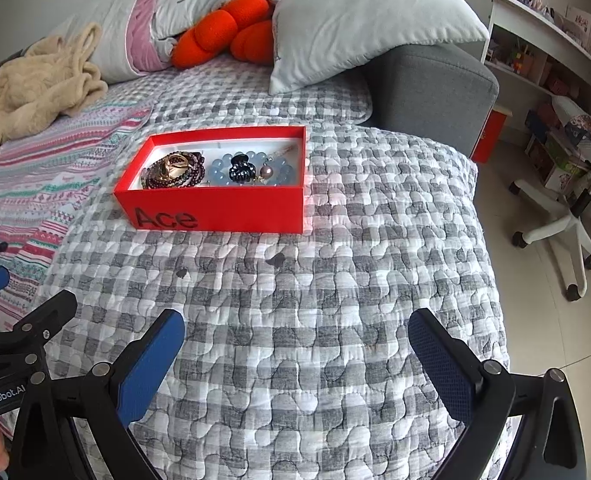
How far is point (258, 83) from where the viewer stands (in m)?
0.502

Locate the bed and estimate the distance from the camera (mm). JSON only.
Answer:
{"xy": [306, 332], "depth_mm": 190}

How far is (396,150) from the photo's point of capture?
0.321 m

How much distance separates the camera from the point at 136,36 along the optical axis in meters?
0.568

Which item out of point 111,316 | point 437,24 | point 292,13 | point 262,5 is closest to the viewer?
point 111,316

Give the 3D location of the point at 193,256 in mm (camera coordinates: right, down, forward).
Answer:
(-94, 16, 234)

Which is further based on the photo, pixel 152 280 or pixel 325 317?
pixel 152 280

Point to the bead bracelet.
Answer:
[282, 167]

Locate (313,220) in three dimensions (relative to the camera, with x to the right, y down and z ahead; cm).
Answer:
(1.7, -1.9, 25.5)

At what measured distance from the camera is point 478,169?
37.45 inches

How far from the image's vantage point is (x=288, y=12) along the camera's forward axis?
37.8 centimetres

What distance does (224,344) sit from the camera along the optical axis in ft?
0.604

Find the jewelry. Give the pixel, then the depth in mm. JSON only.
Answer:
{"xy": [218, 173], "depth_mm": 234}

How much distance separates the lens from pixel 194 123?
0.380 m

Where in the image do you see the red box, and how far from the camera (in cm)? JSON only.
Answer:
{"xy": [218, 211], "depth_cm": 22.5}

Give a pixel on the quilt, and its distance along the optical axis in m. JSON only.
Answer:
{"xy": [328, 332], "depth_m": 0.189}

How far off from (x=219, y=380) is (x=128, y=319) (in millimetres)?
98

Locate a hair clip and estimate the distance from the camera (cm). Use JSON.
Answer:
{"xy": [241, 173], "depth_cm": 22.9}

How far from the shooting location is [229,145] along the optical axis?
0.265 meters

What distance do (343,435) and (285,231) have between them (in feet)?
0.579

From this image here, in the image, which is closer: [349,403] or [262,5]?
[349,403]

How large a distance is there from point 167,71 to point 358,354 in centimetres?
98.7

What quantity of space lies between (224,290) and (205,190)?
83 millimetres
